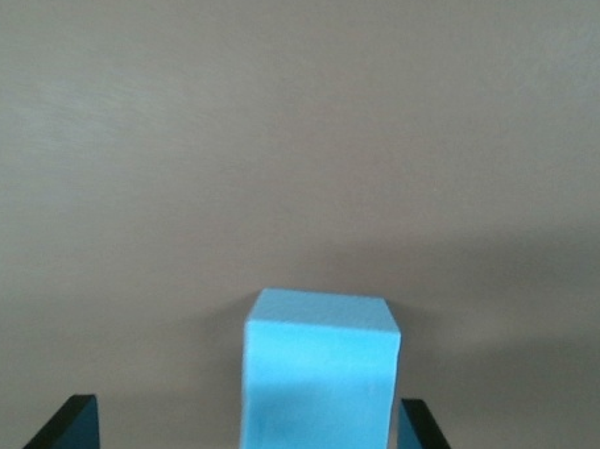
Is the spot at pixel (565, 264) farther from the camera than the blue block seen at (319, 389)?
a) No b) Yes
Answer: b
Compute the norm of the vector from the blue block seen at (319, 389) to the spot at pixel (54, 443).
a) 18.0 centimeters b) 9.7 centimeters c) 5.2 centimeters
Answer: b
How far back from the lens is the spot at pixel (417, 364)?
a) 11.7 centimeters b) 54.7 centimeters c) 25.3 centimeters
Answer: c
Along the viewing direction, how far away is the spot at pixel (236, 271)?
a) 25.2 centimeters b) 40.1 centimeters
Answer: a
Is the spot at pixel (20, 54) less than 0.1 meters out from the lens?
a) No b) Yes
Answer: a
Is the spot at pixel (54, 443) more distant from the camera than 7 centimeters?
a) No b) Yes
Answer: b
